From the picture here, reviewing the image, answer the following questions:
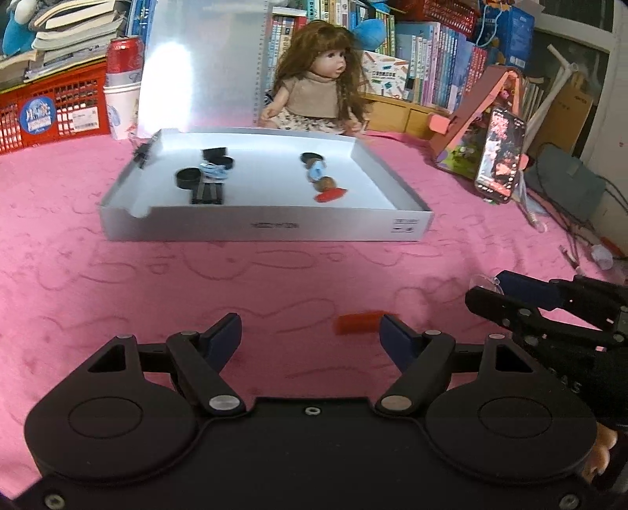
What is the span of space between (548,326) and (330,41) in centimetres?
48.8

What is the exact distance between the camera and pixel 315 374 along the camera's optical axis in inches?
6.26

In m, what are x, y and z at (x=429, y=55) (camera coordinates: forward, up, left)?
(0.546, 0.455, -0.278)

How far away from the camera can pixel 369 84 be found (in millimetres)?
561

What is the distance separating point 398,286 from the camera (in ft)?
0.761

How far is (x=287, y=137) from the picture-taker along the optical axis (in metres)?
0.413

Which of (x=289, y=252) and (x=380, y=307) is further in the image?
(x=289, y=252)

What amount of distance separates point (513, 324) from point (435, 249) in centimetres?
15.6

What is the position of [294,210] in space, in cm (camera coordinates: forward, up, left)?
(23.1, 3.0, 1.4)

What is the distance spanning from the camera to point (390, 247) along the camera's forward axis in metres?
0.272

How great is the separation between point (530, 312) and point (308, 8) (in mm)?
634

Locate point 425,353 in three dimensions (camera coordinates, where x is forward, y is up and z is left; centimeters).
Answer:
(8.2, -3.3, -3.5)

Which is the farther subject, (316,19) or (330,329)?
(316,19)

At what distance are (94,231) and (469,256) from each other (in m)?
0.379

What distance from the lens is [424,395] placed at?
0.201ft

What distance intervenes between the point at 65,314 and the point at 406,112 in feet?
2.311

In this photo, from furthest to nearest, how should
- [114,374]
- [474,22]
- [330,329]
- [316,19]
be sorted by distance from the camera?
1. [474,22]
2. [316,19]
3. [330,329]
4. [114,374]

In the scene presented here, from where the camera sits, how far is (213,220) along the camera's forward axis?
0.722 feet

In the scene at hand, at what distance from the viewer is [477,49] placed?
564 millimetres

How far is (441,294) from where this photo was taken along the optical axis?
0.764 feet

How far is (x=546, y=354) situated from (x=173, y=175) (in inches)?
14.51

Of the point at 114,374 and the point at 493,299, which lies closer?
the point at 114,374

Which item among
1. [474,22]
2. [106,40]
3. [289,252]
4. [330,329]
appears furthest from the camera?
[474,22]
